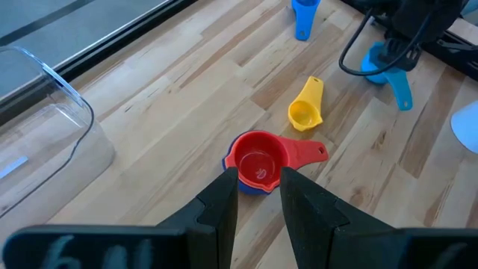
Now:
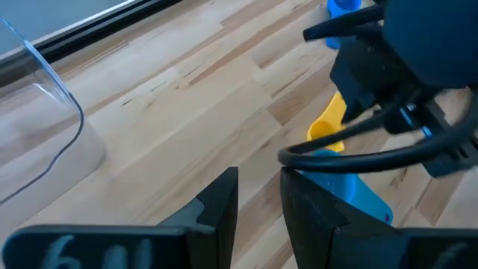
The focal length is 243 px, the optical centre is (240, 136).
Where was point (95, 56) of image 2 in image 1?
[97, 76]
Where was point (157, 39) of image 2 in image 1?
[147, 55]
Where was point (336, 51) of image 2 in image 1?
[306, 41]
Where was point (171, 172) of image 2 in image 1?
[173, 161]
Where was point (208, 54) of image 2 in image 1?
[192, 60]
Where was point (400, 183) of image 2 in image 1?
[380, 145]
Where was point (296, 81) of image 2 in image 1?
[272, 71]
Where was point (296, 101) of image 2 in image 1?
[275, 88]
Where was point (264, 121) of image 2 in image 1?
[248, 108]
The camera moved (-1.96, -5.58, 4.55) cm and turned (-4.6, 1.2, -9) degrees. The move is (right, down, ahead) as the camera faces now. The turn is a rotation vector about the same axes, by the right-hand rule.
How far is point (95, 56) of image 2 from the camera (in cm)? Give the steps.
Match in image 1: (97, 76)
Lens distortion: small
Without the rotation = (97, 76) rotated by (4.6, -1.2, 9) degrees = (99, 31)
Disparity in y = 31 - 56 = -25 px
Pixels from centre = 31 - 136 = -105 px
Depth = (focal length * move down - pixels from centre * move ahead) / disparity = (243 * (-5.58) - (-105) * 4.55) / (-25) = (-1355.94 - (-477.75)) / (-25) = -878.19 / (-25) = 35.1 cm
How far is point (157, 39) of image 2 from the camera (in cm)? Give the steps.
Match in image 1: (147, 55)
Lens distortion: small
Without the rotation = (147, 55) rotated by (4.6, -1.2, 9) degrees = (154, 17)
Disparity in y = 17 - 39 = -22 px
Pixels from centre = 17 - 136 = -119 px
Depth = (focal length * move down - pixels from centre * move ahead) / disparity = (243 * (-5.58) - (-119) * 4.55) / (-22) = (-1355.94 - (-541.45)) / (-22) = -814.49 / (-22) = 37.0 cm
